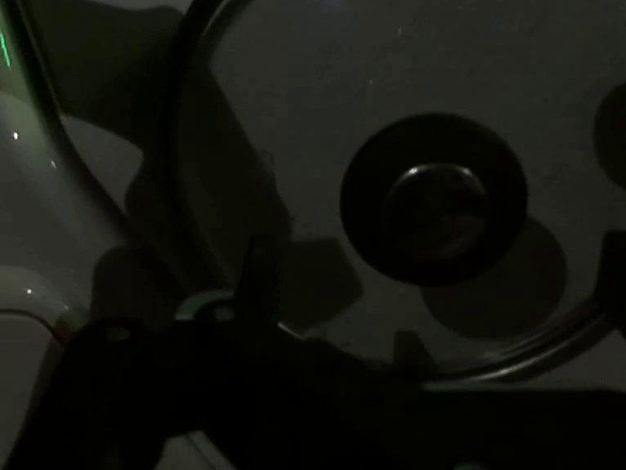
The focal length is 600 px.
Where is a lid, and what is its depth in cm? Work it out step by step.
Pixel: (415, 35)
Opposite edges: (174, 128), (595, 128)
Apparent size = 595 − 174 = 421 px
True size ≈ 15.5 cm
Distance = focal length × true size ÷ apparent size = 600 × 15.5 ÷ 421 = 22.1 cm
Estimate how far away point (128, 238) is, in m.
0.245
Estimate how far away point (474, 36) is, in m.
0.208
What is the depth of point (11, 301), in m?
0.248
